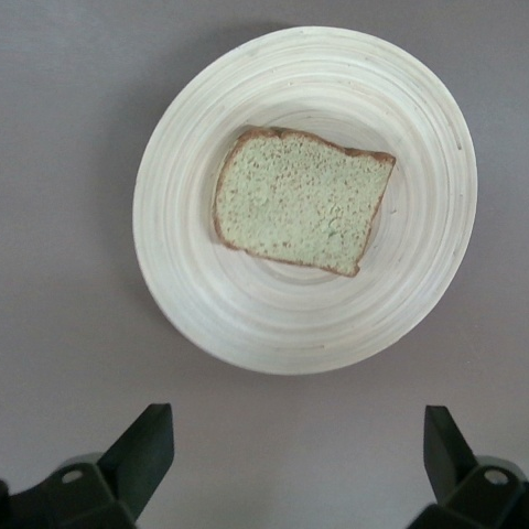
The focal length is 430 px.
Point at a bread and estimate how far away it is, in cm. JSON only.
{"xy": [298, 197], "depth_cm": 36.1}
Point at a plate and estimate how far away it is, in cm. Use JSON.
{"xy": [347, 87], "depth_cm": 34.6}
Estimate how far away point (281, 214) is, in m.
0.363
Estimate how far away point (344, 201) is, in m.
0.375
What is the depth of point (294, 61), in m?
0.320
